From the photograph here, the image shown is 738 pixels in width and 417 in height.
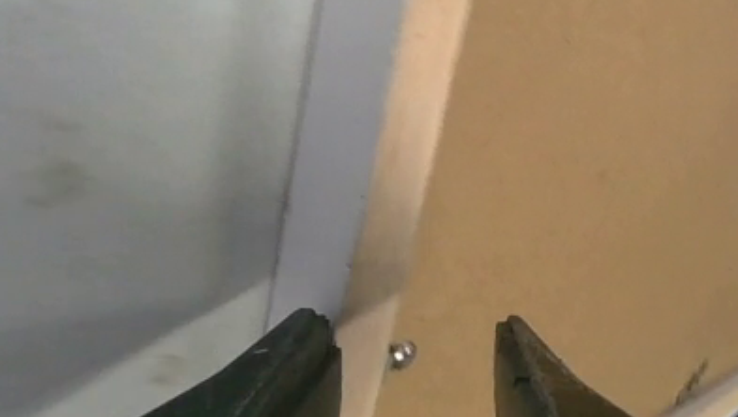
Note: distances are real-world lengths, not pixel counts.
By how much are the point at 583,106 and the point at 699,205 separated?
3.86 inches

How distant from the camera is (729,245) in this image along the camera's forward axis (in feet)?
1.01

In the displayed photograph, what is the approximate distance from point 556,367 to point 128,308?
0.07 meters

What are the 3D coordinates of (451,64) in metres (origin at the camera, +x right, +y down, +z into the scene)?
(0.015, -0.026, 0.148)

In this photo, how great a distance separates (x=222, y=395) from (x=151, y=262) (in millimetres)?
48

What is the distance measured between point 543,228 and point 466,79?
6.0 centimetres

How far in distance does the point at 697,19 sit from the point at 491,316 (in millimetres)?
100

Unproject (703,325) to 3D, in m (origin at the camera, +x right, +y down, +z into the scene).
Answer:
(0.139, 0.049, 0.326)

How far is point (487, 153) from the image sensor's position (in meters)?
0.18

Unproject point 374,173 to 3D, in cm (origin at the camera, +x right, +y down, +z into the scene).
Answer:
(0.1, -0.6, 14.6)

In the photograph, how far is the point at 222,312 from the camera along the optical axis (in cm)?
15.9

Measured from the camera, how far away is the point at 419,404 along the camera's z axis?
0.20 meters

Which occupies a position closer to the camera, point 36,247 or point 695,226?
point 36,247

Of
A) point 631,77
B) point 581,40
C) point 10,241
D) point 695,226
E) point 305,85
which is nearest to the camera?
point 10,241

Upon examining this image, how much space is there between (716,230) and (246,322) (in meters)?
0.20

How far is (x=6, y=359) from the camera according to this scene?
133 millimetres

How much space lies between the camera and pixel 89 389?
14.6 centimetres

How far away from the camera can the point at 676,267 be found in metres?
0.28

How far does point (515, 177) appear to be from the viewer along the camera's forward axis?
192mm

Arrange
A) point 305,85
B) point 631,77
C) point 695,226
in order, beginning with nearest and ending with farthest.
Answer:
point 305,85 → point 631,77 → point 695,226

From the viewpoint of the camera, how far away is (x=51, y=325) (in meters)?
0.14

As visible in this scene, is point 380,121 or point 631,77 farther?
point 631,77

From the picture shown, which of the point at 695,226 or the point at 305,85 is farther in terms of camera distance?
the point at 695,226
